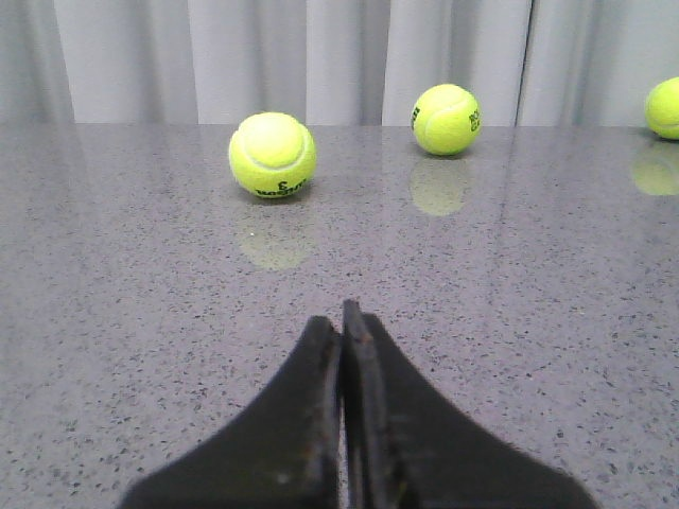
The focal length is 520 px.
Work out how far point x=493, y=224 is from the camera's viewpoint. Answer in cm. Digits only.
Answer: 37.1
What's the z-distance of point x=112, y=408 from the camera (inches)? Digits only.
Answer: 8.3
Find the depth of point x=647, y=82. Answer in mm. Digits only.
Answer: 619
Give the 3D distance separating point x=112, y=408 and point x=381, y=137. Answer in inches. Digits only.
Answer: 17.4
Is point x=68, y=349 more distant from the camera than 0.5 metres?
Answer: no
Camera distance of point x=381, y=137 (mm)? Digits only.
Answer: 591
